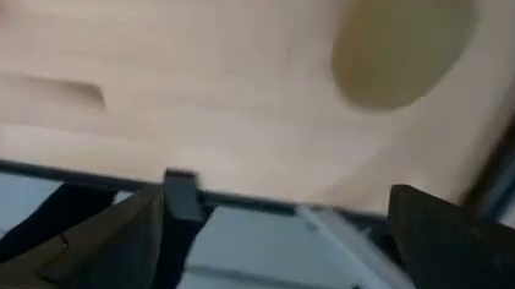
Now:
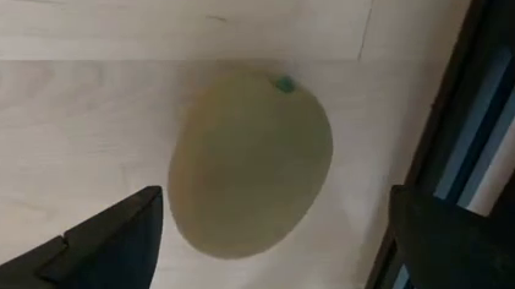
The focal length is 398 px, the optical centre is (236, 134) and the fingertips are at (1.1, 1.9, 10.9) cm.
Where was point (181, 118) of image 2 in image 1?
[350, 2]
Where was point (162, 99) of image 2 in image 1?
out of view
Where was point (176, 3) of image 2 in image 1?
out of view
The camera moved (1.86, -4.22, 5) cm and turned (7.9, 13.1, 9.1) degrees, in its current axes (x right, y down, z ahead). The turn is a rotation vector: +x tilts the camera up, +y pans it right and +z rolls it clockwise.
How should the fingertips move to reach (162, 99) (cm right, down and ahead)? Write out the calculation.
Same point in image 1: out of view, so can't triangulate
Depth ≈ 16.4 cm
Right of the camera = (x - centre x) × depth / focal length = (162 - 236) × 16.4 / 398 = -3.0 cm
Down from the camera = (y - centre y) × depth / focal length = (99 - 134) × 16.4 / 398 = -1.4 cm
Offset = (right, down, depth) - fingertips = (-3.0, -1.4, 16.4) - (1.1, 1.9, 10.9) = (-4.1, -3.3, 5.5) cm
Between the fingers? no
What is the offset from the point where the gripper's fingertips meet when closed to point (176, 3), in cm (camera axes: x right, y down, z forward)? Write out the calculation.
Same point in image 1: out of view, so can't triangulate
Depth ≈ 14.0 cm
Right of the camera = (x - centre x) × depth / focal length = (176 - 236) × 14.0 / 398 = -2.1 cm
Down from the camera = (y - centre y) × depth / focal length = (3 - 134) × 14.0 / 398 = -4.6 cm
Offset = (right, down, depth) - fingertips = (-2.1, -4.6, 14.0) - (1.1, 1.9, 10.9) = (-3.2, -6.5, 3.1) cm
Between the fingers? no
